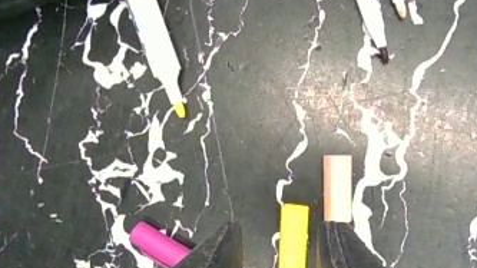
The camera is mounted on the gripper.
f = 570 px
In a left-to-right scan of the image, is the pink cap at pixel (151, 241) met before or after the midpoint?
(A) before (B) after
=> A
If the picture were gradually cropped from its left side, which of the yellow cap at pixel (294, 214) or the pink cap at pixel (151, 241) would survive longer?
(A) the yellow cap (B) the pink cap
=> A
